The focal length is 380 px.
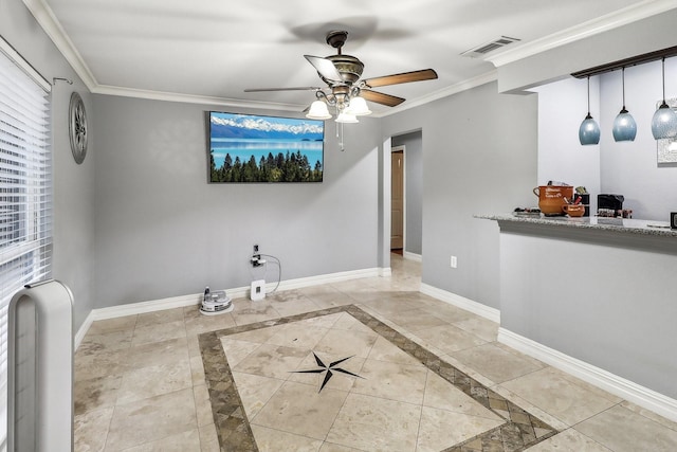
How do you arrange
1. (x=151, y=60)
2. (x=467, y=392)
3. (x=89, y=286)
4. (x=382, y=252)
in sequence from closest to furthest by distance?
1. (x=467, y=392)
2. (x=151, y=60)
3. (x=89, y=286)
4. (x=382, y=252)

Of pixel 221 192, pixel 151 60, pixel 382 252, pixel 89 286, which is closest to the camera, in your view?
pixel 151 60

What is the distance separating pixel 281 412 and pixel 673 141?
3.53 metres

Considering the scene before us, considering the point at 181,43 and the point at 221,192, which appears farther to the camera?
the point at 221,192

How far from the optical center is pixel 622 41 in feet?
7.59

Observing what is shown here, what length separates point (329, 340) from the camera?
3.20 meters

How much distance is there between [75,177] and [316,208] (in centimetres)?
260

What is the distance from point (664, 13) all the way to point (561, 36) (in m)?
0.56

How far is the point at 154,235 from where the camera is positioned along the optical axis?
4.02 metres

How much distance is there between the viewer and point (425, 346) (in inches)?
120

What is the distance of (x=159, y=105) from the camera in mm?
3951

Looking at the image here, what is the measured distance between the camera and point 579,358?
8.34 feet

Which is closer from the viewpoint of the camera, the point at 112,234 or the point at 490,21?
the point at 490,21

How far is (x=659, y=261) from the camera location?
214 cm

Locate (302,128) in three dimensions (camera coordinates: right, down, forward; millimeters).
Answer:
(-444, -1185, 4609)

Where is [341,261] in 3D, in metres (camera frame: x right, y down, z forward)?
(0.04, 0.49, 5.13)

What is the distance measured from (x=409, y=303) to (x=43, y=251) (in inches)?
129

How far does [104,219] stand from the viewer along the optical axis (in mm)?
3781

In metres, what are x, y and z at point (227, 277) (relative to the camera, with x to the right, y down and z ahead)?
(-1.29, 0.60, 4.41)

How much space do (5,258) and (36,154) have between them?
78 cm

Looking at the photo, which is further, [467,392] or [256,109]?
[256,109]

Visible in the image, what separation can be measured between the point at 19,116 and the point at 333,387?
7.93 feet

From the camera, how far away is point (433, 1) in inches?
84.7
